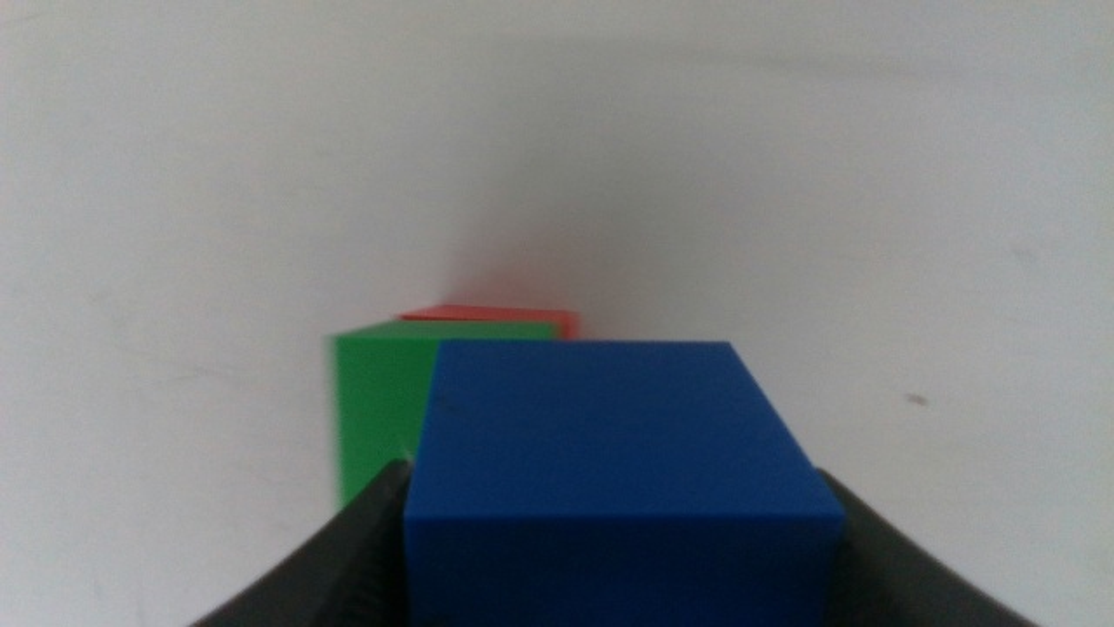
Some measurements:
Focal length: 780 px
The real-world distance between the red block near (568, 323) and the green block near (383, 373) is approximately 0.102 m.
